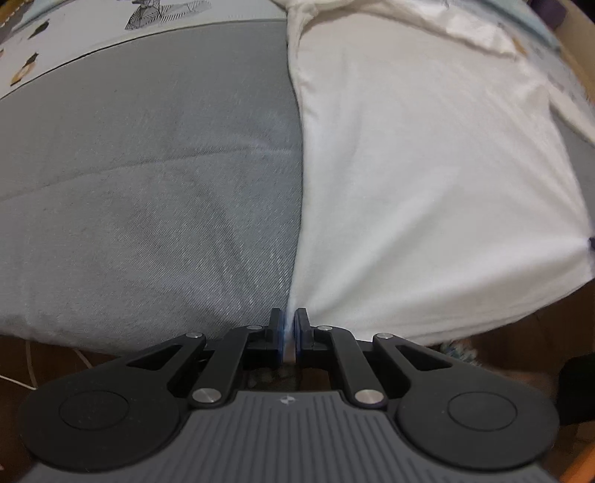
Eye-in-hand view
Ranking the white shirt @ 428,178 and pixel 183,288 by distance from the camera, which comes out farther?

The white shirt @ 428,178, I'd say.

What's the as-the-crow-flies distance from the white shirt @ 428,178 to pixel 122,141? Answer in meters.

It's about 0.266 m.

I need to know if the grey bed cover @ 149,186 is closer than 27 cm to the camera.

yes

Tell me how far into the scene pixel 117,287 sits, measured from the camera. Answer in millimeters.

Estimated at 170 mm.

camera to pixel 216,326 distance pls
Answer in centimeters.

It's 16.9 cm away.

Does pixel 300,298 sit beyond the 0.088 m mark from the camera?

yes

